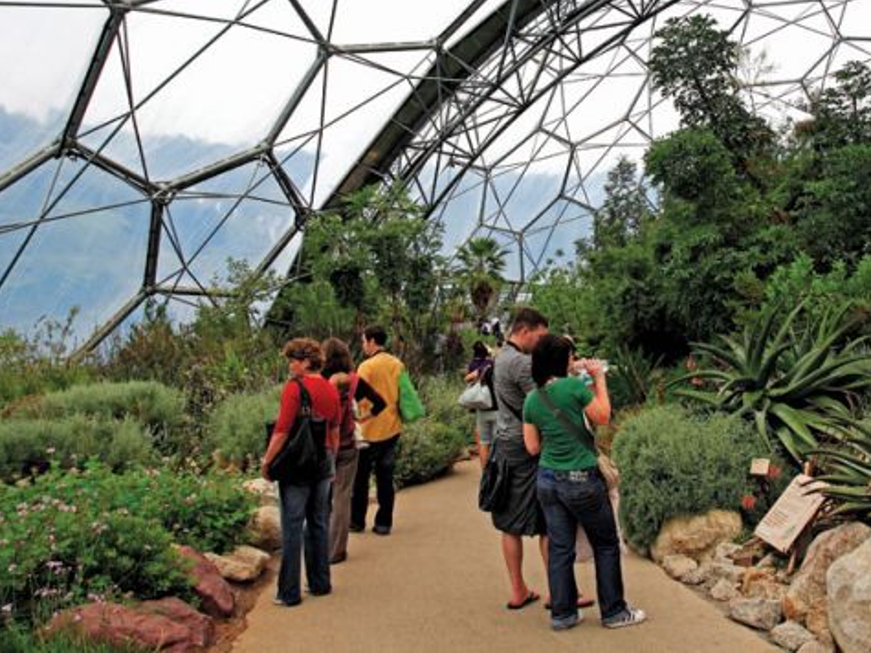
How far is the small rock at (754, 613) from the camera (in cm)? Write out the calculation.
Edges: (726, 609), (782, 616)
True size ≈ 32.7 cm
Size in the image = √((782 − 726)² + (616 − 609)²) = 56 px
Focal length ≈ 850 px
Distance from the camera = focal length × true size / size in the image = 850 × 32.7 / 56 = 496.3 cm
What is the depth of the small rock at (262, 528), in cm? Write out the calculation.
Edges: (268, 504), (268, 551)
True size ≈ 39.9 cm
Size in the image = 551 − 504 = 47 px
Distance from the camera = focal length × true size / size in the image = 850 × 39.9 / 47 = 721.6 cm
